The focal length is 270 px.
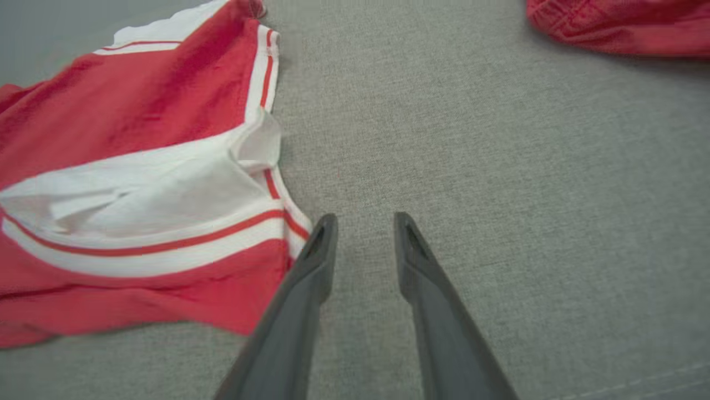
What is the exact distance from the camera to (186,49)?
17.2 centimetres

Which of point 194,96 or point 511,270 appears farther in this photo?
point 194,96

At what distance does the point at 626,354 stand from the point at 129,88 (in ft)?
0.969

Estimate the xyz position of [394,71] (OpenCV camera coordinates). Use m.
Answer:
(0.025, -0.079, 0.168)

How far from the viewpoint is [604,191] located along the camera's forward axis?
0.387 ft

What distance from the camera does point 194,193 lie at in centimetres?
11.5

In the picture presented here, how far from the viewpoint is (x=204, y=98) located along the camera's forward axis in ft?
0.546

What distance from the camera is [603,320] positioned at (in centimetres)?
9.9

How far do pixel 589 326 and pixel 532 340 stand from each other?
2.2 cm

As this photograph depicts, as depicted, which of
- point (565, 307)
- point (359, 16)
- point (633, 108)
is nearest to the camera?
point (565, 307)

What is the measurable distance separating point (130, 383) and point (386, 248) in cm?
12.8

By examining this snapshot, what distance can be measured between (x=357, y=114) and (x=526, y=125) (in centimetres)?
8.8

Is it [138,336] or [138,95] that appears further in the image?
[138,95]

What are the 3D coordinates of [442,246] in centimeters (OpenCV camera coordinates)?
(3.8, 2.0, 11.8)

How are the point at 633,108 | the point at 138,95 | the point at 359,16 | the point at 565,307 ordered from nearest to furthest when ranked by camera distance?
the point at 565,307
the point at 633,108
the point at 138,95
the point at 359,16

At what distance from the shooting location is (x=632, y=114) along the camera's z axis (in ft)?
0.439

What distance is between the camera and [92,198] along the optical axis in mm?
119

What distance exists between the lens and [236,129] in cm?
13.2

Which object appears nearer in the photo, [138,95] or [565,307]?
[565,307]

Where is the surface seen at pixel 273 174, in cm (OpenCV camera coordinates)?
(-3.9, -1.2, 13.2)

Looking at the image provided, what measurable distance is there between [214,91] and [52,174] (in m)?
0.091

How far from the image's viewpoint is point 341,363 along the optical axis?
0.353 feet

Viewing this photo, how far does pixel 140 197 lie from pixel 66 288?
0.188 feet
